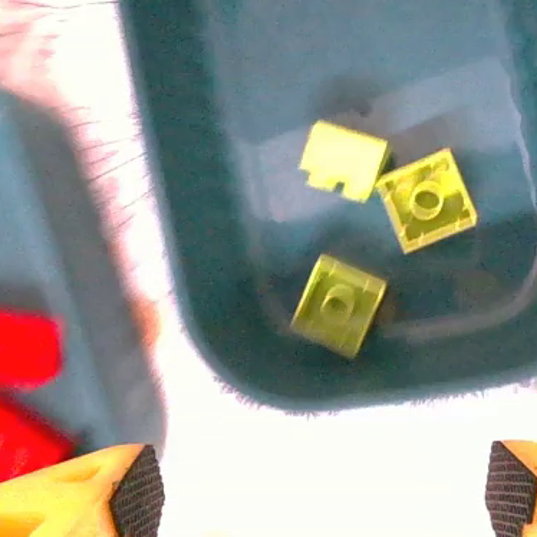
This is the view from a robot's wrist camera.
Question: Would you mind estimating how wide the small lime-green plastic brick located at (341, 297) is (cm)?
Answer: 3.2

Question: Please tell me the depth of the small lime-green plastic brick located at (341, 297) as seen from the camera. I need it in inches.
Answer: 9.6

